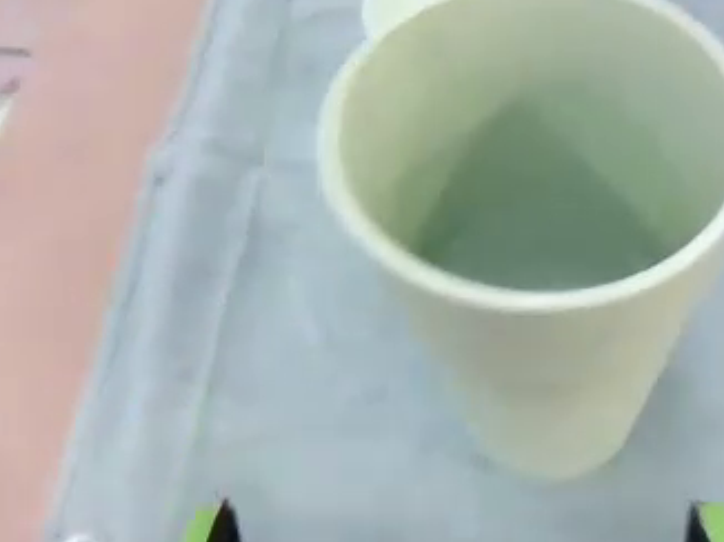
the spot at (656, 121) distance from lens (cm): 17.9
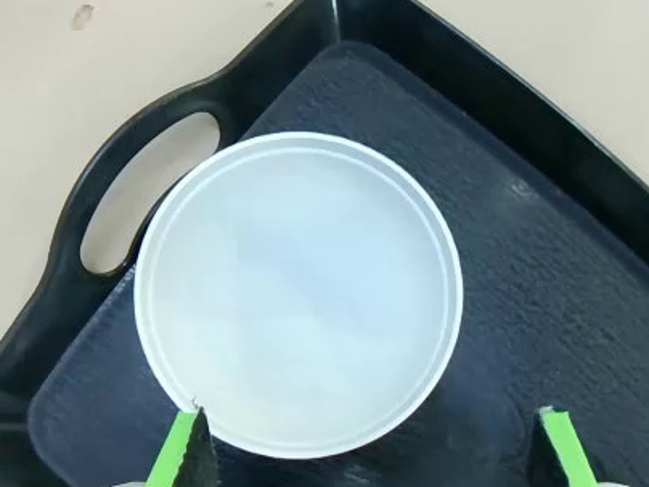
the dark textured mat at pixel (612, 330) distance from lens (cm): 25.5
